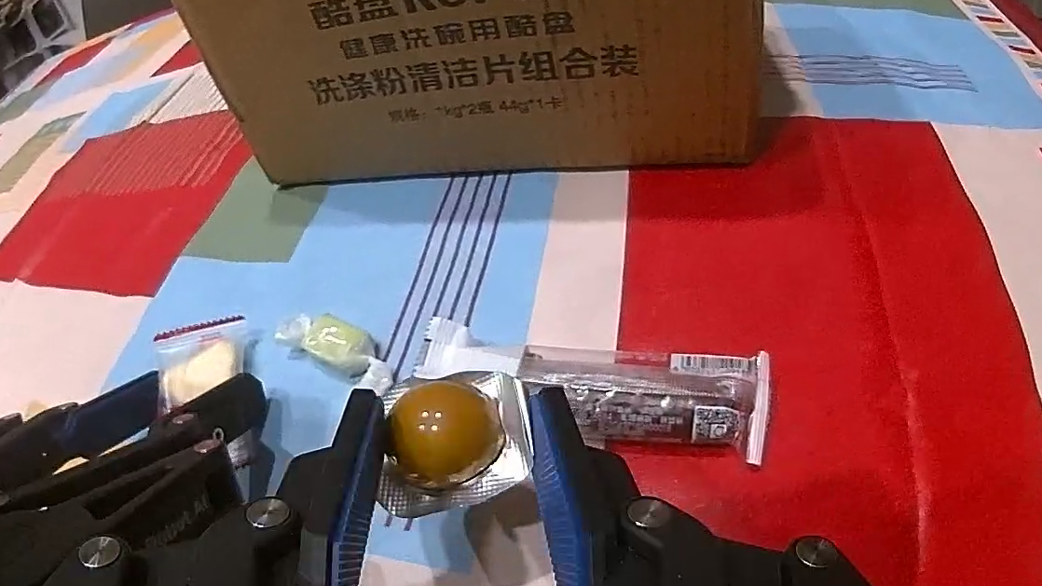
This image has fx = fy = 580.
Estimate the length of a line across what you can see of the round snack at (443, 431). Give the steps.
Real size ≈ 2.4 cm
Edge pixels: (423, 383), (464, 481)
Size in the image = sqrt((464 - 423)^2 + (481 - 383)^2) = 106 px
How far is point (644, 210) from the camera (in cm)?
21.6
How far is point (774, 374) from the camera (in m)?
0.155
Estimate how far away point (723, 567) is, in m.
0.064
